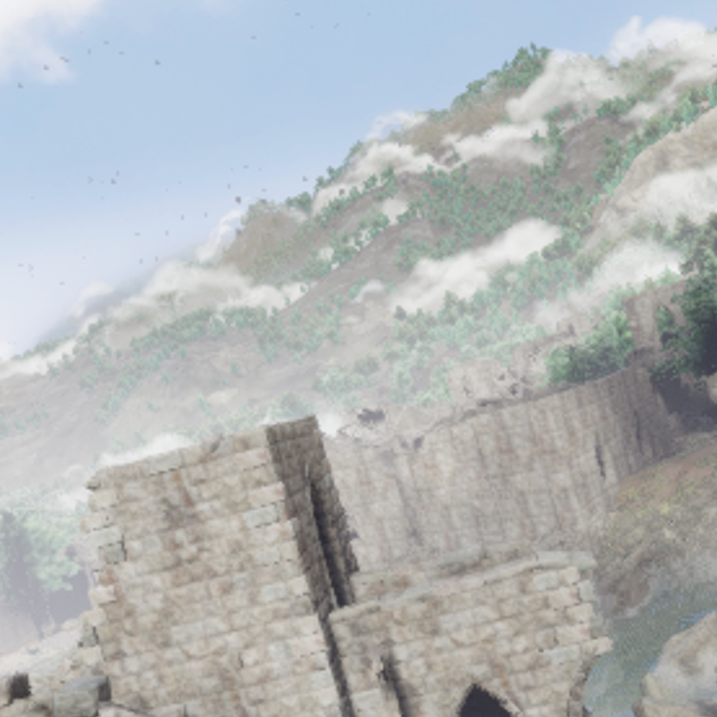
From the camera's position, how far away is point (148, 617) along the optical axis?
18131 mm

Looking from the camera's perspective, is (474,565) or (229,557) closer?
(229,557)

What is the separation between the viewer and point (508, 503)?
4524 cm

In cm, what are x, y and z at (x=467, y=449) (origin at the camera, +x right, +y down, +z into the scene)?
(618, 541, 4620)

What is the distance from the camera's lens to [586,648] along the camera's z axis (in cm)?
1780

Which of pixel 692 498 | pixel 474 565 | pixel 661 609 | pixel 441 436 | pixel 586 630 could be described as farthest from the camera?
pixel 441 436

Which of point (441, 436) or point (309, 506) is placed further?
point (441, 436)

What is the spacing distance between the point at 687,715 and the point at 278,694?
10377 mm

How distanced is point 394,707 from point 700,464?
33.9 meters

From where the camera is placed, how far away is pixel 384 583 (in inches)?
856

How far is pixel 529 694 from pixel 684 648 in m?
11.7

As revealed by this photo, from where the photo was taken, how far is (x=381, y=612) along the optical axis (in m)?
18.5

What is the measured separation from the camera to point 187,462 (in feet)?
59.4

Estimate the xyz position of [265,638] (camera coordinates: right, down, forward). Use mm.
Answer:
(-2018, 6222, 17739)

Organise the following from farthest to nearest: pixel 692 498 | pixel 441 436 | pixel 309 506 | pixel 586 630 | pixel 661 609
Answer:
pixel 441 436 > pixel 692 498 > pixel 661 609 > pixel 309 506 > pixel 586 630

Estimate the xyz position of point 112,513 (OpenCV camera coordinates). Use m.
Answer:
(-5.43, 3.57, 18.34)

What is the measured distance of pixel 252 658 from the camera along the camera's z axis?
1776cm

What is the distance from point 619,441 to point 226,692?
37445 millimetres

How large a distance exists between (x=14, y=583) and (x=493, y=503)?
51106 millimetres

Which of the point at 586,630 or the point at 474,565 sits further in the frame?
the point at 474,565

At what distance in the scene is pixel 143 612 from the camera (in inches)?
715

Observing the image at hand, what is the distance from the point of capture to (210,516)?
59.1ft

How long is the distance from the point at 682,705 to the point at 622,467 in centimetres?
2892
